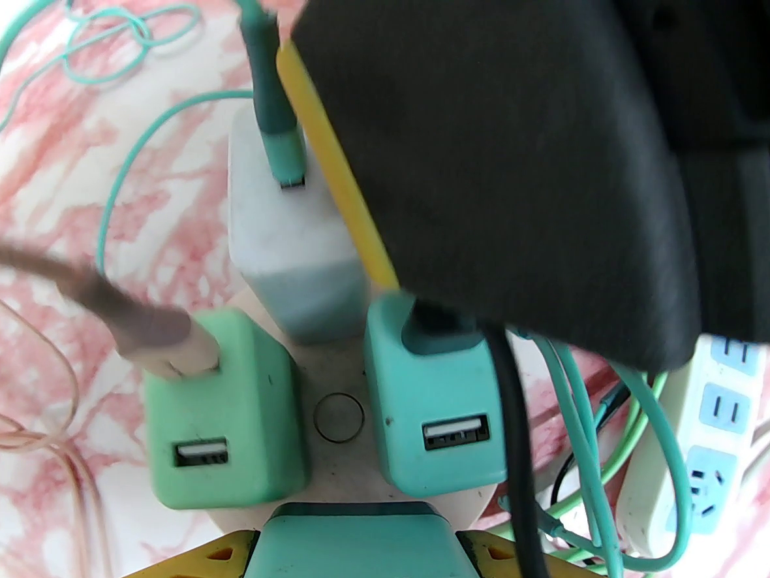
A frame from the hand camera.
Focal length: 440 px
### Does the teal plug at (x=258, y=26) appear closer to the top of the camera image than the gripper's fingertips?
yep

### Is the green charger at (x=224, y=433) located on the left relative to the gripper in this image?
yep

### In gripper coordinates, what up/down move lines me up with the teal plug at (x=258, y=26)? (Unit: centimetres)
10.0 centimetres up

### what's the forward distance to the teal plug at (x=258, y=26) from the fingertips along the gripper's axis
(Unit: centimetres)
0.7 centimetres

